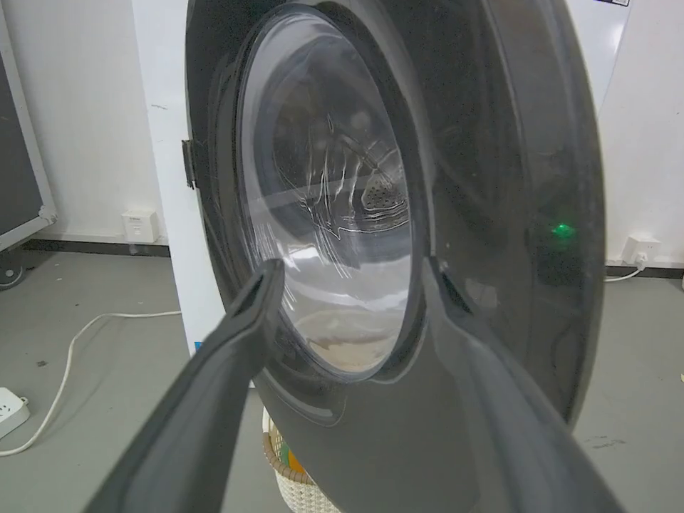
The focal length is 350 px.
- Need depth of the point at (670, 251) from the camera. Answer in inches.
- The camera is 44.5 inches from the point at (670, 251).
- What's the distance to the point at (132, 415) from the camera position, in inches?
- Depth: 26.4 inches.
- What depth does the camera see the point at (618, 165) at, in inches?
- It's about 39.3 inches away.
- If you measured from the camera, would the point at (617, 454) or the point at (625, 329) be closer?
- The point at (617, 454), by the look of it.
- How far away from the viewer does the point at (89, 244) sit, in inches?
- I'd say 47.1 inches.
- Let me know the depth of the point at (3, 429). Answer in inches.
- Approximately 24.6 inches.
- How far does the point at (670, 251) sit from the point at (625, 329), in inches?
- About 18.4 inches apart.
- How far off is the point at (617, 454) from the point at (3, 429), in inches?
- That's roughly 44.1 inches.
